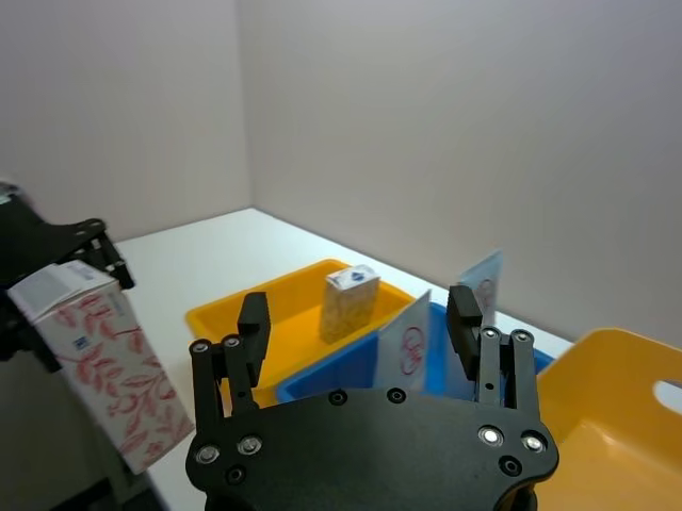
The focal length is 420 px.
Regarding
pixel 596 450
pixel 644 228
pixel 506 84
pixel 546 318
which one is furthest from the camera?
pixel 546 318

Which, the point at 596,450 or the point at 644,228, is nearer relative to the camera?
the point at 596,450

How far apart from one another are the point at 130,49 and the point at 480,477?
88.0 cm

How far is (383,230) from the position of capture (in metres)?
0.751

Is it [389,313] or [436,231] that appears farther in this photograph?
[436,231]

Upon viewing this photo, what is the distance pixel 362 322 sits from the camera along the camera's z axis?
53.3 cm

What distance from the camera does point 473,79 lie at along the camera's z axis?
545 millimetres

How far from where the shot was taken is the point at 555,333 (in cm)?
57.9

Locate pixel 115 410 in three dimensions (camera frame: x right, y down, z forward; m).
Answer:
(-0.111, 0.077, 0.203)

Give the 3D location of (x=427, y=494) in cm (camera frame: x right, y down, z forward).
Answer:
(1.9, 5.3, 9.2)

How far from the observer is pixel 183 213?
3.074 feet

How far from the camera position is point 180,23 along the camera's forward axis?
790 millimetres

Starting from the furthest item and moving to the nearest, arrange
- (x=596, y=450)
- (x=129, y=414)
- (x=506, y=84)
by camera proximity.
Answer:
(x=506, y=84), (x=596, y=450), (x=129, y=414)

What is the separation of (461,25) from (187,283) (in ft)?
1.884

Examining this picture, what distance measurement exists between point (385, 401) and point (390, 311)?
434 millimetres

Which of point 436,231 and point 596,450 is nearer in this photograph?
point 596,450

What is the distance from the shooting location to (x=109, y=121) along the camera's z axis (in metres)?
0.775

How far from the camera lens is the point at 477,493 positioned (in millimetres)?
92

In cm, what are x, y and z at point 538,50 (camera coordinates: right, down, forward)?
(22.7, -23.6, 48.0)

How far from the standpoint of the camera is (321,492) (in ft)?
0.311

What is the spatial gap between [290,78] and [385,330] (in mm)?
659

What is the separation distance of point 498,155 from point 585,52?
0.147 meters

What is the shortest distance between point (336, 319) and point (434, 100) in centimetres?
34.0
